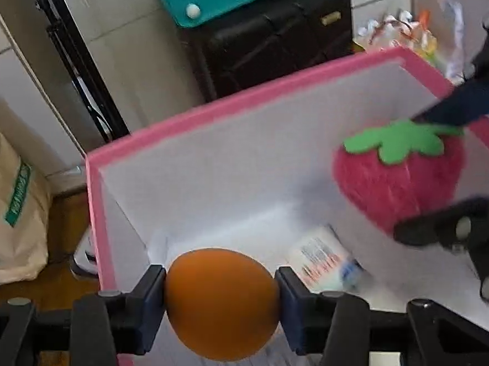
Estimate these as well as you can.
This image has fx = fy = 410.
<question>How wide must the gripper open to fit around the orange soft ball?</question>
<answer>1.5 inches</answer>
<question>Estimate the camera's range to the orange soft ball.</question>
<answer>5.1 inches</answer>
